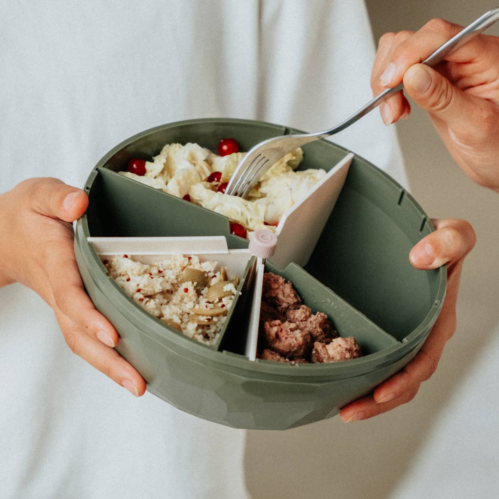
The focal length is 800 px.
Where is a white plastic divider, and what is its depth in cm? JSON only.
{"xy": [172, 248], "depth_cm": 53.4}
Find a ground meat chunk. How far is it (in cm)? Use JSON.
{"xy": [336, 350], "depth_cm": 48.9}
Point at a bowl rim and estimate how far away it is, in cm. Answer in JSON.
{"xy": [231, 357], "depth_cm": 44.8}
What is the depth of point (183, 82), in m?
0.676
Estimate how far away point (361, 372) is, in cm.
46.8
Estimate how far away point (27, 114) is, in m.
0.619
